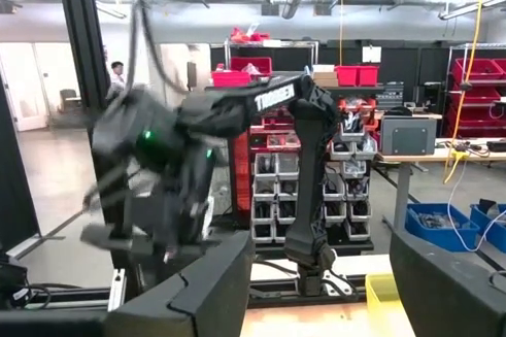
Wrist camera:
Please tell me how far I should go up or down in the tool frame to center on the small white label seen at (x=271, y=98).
up by 0.9 cm
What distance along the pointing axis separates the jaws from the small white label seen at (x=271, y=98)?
roughly 39.4 cm
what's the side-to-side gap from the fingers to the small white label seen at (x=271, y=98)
left by 3.8 cm
